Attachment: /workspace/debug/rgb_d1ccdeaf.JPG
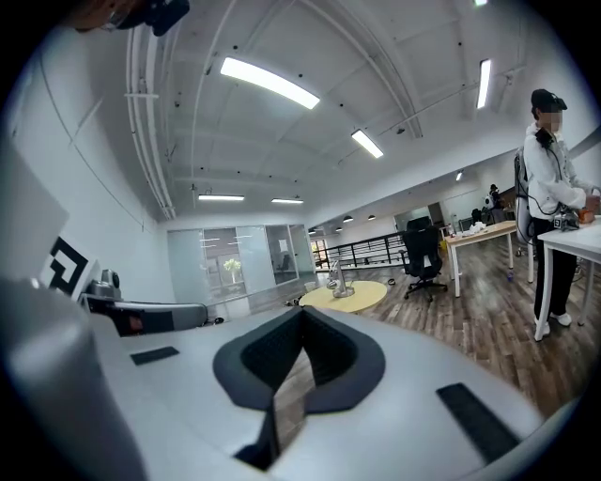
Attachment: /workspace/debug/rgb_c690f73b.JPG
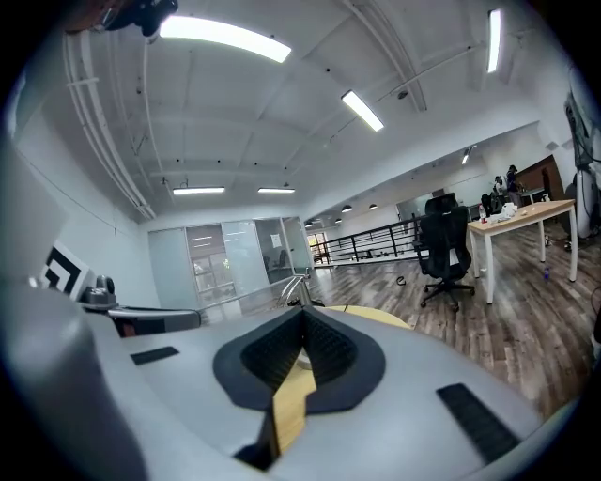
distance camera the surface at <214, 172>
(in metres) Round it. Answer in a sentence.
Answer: The z-distance from the camera to the surface at <214, 172> is 3.3 meters.
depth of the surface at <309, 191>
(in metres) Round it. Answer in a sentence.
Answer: The surface at <309, 191> has a depth from the camera of 5.4 meters.
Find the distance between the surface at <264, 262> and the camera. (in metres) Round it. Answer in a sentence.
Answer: Looking through the camera, the surface at <264, 262> is about 4.7 meters away.
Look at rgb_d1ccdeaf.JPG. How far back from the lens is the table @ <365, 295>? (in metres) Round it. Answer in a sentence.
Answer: The range from the camera to the table @ <365, 295> is 0.8 meters.
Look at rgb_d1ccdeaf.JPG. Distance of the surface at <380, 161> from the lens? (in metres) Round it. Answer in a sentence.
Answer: The distance from the camera to the surface at <380, 161> is 3.7 meters.
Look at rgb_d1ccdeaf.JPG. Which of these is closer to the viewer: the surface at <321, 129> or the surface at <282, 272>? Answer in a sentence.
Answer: Looking at the surface at <321, 129> and the surface at <282, 272>, the camera sits closer to the surface at <321, 129>.
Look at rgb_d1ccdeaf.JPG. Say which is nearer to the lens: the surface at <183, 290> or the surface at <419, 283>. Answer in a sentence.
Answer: The nearer to the camera, of the surface at <183, 290> and the surface at <419, 283>, is the surface at <419, 283>.
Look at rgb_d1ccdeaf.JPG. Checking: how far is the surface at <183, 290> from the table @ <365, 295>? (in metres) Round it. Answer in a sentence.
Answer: The surface at <183, 290> and the table @ <365, 295> are 4.8 meters apart.
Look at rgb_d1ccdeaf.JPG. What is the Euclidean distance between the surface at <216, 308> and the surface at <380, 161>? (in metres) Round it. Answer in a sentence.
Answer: The Euclidean distance from the surface at <216, 308> to the surface at <380, 161> measures 6.4 meters.
